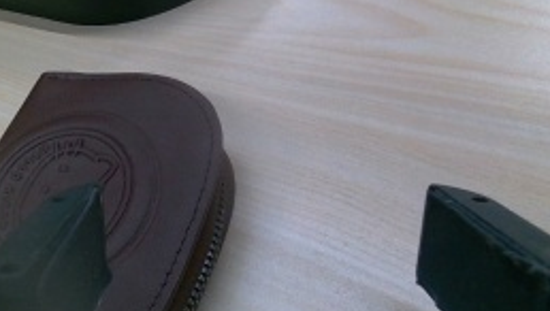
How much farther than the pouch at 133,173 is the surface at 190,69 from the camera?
about 0.059 m
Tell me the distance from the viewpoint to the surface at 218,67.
about 0.195 m
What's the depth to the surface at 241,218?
about 0.154 m
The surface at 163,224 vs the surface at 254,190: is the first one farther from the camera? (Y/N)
N
